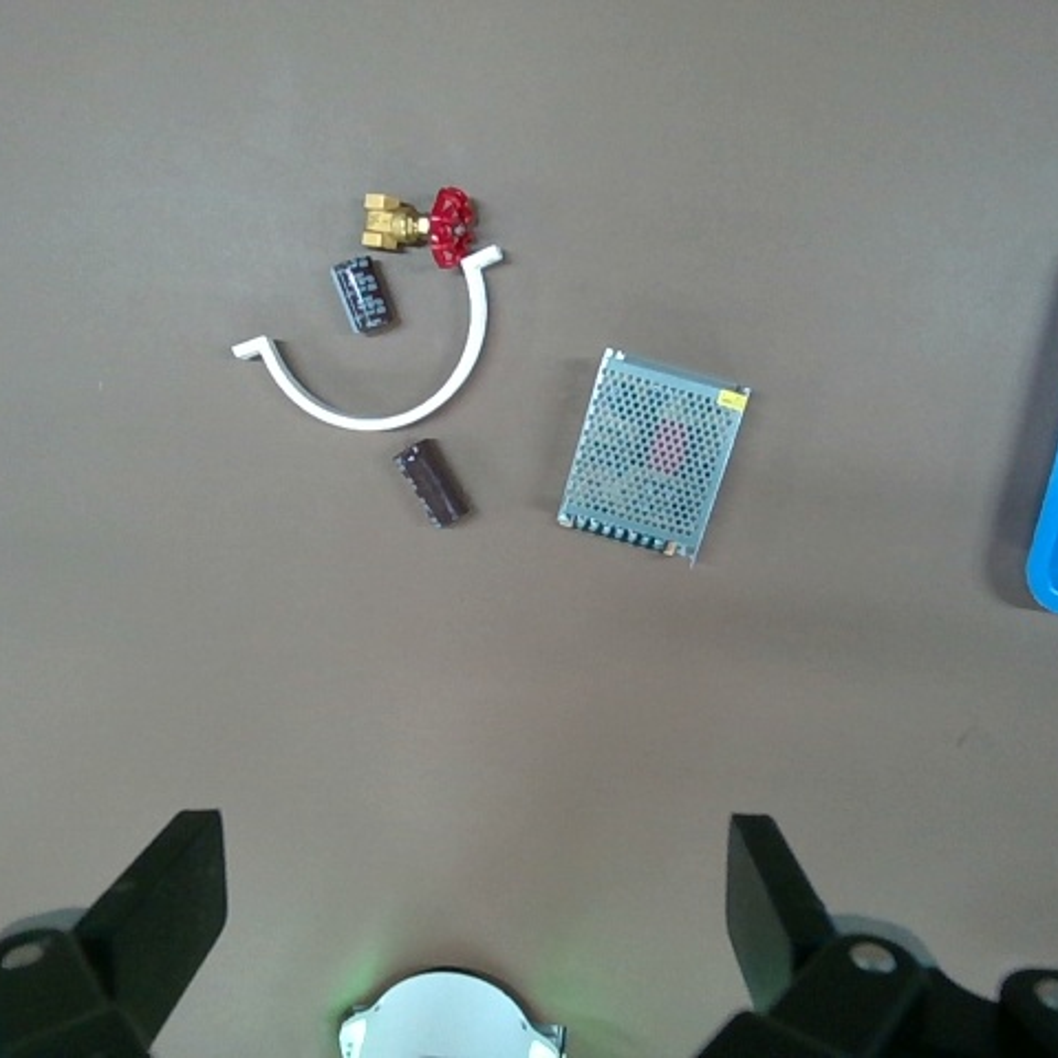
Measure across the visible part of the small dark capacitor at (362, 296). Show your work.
Physical size ~ 4.9 cm
Edge pixels: (349, 260), (376, 330)
Apparent size = sqrt((376 - 349)**2 + (330 - 260)**2) = 75 px
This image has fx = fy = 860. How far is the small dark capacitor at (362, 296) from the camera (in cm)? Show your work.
Depth = focal length * physical size / apparent size = 860 * 4.9 / 75 = 56.2 cm
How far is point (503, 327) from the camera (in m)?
0.604
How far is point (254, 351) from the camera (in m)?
0.600
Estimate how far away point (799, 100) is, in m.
0.561
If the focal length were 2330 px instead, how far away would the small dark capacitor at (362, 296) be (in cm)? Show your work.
Depth = focal length * physical size / apparent size = 2330 * 4.9 / 75 = 152.2 cm
